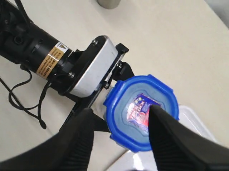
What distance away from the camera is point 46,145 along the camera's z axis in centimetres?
7.0

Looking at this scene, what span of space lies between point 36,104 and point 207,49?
45.6 centimetres

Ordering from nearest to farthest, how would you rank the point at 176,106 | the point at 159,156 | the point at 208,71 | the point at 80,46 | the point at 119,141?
the point at 159,156
the point at 119,141
the point at 176,106
the point at 80,46
the point at 208,71

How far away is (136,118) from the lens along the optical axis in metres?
0.203

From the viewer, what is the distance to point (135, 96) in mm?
209

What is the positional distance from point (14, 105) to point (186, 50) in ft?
1.410

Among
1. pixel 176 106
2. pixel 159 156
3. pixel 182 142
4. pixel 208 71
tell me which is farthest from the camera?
pixel 208 71

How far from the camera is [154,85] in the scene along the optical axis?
8.45 inches

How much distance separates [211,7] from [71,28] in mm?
415

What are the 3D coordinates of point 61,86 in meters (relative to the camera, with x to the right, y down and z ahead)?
(-0.062, 0.009, 0.209)

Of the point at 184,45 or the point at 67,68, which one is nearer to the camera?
the point at 67,68

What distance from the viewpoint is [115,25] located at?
45.2cm

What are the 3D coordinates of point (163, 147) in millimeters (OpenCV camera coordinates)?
(25, 34, 88)

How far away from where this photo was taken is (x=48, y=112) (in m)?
0.371

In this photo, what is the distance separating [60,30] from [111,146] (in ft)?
0.943

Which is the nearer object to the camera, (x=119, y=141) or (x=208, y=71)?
(x=119, y=141)

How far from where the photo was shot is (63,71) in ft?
0.695

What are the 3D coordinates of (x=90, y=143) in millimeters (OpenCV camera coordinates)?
(-14, 40, 107)

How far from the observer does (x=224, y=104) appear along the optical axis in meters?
0.455

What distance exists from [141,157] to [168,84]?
0.183 m

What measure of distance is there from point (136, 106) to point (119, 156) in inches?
8.49

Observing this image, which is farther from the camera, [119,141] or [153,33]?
[153,33]

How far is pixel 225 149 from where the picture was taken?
0.063 meters
